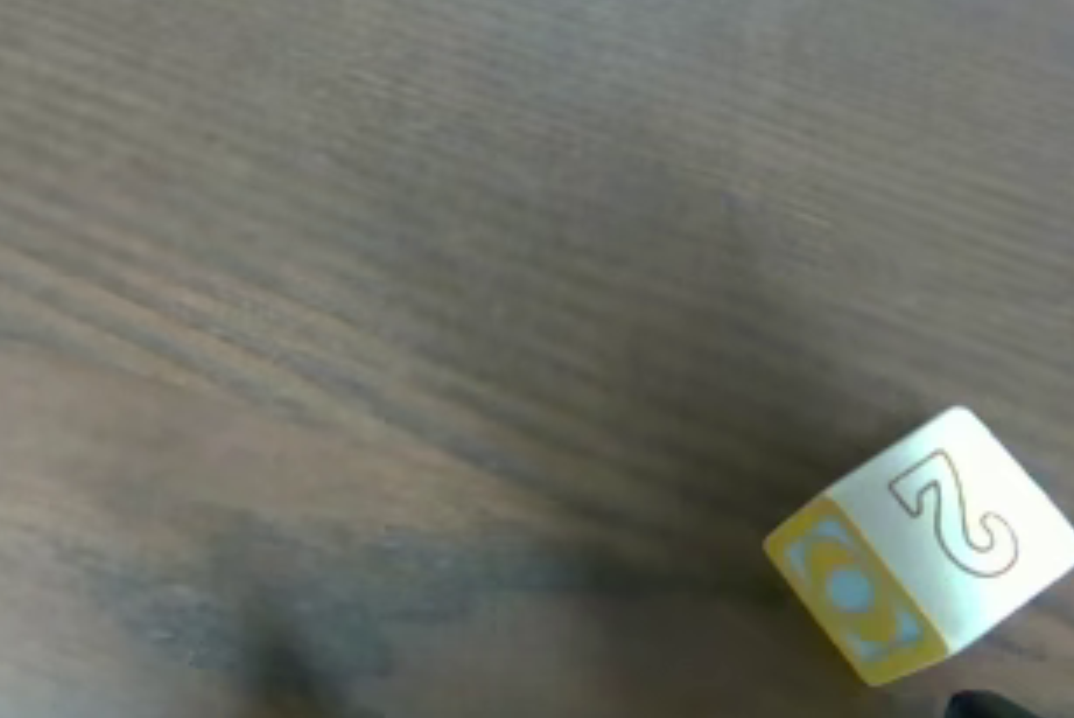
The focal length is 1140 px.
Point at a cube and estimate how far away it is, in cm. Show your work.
Position in the image: (932, 541)
Opposite edges: (823, 624), (1024, 472)
Span in the image = sqrt((1024 - 823)^2 + (624 - 472)^2) = 252 px
True span: about 4.0 cm
Depth = focal length * true span / span in the image = 1140 * 4.0 / 252 = 18.1 cm
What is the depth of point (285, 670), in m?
0.189
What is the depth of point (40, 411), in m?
0.207
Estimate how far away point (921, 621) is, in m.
0.168
